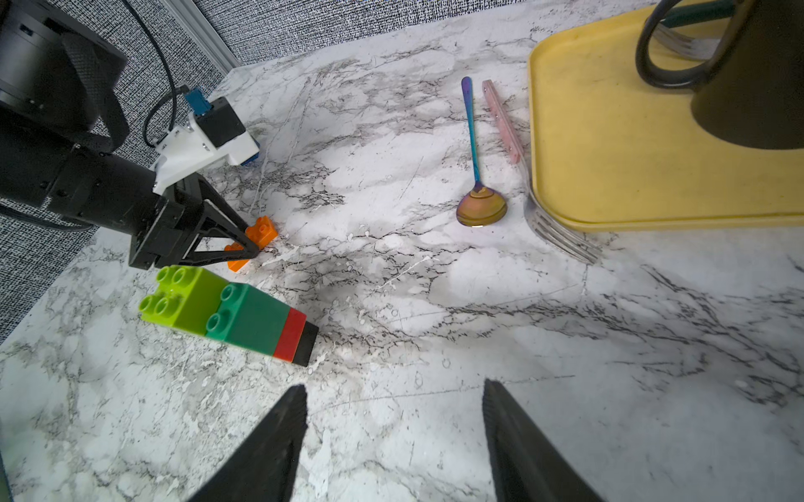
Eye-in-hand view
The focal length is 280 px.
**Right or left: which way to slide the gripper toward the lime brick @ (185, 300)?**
left

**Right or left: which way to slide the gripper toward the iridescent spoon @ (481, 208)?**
right

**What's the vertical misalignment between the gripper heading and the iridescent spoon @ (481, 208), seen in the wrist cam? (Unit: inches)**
up: 0.4 inches

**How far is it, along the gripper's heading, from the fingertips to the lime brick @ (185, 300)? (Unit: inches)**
2.3 inches

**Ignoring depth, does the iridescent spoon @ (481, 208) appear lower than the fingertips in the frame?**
no

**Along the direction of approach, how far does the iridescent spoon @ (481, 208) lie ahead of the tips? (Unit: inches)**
6.0 inches

